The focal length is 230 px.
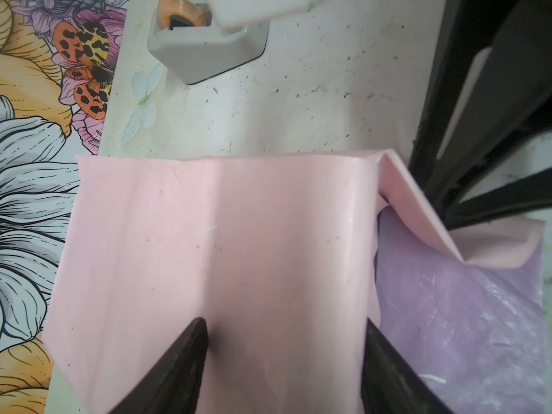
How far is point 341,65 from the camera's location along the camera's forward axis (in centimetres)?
16.7

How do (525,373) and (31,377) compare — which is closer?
(525,373)

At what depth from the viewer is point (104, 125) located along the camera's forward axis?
381mm

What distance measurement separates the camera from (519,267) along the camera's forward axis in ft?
0.337

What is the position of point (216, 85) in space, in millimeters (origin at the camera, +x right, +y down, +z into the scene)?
(-62, -119, 242)

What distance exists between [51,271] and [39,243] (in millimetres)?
45

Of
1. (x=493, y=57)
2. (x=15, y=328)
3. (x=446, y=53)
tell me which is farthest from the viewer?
(x=15, y=328)

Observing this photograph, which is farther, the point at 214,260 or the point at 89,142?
the point at 89,142

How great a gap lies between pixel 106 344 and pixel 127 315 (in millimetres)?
22

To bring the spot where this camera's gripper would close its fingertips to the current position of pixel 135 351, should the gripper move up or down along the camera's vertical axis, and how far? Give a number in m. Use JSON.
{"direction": "down", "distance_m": 0.018}

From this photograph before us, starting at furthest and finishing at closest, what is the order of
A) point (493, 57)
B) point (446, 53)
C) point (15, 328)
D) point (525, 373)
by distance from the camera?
point (15, 328)
point (525, 373)
point (446, 53)
point (493, 57)

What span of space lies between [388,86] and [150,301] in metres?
0.181

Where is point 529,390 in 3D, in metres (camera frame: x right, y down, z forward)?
(0.107, 0.072, 0.098)

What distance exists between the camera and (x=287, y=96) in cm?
19.0

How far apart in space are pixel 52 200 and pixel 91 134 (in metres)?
0.118

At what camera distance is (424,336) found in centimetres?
11.4

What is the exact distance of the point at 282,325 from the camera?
0.080m

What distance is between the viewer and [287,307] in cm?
8.0

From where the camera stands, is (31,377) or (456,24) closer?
(456,24)

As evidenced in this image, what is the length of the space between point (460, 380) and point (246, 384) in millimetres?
99

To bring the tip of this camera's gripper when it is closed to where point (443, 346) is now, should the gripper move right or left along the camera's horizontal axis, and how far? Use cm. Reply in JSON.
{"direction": "right", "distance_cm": 7.8}

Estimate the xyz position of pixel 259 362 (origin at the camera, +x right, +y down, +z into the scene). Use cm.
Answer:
(-0.6, 5.1, 8.3)

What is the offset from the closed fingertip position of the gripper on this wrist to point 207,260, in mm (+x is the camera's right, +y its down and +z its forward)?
(-31, -26, 8)

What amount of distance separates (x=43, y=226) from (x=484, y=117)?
20.00 inches

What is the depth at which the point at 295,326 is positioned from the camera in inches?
3.05

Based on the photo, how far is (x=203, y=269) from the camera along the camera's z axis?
4.11 inches

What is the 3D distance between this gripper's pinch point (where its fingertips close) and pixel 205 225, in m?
0.054
